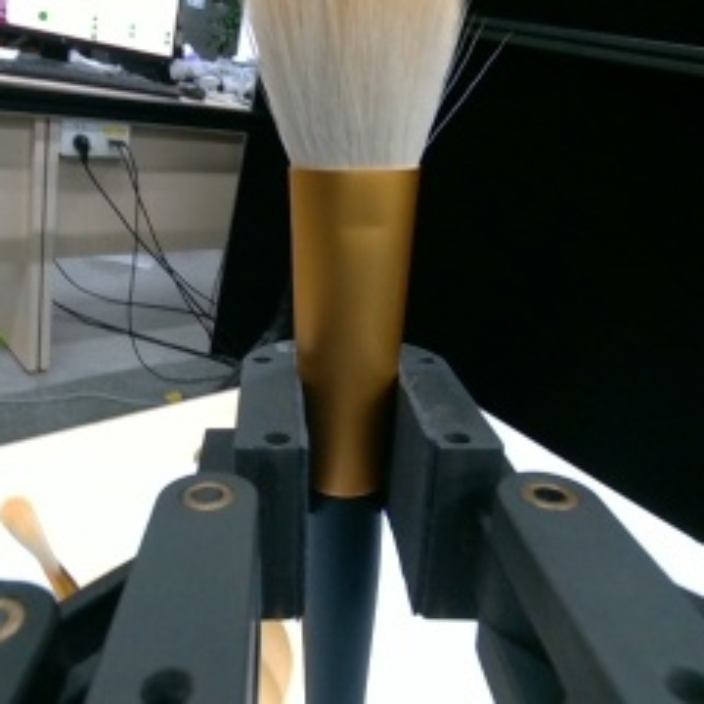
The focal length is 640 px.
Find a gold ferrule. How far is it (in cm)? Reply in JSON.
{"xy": [353, 206], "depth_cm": 8.4}
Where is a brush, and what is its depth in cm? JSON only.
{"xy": [353, 54], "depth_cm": 7.6}
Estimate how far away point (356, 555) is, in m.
0.108
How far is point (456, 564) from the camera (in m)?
0.083
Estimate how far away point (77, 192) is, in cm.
152.6
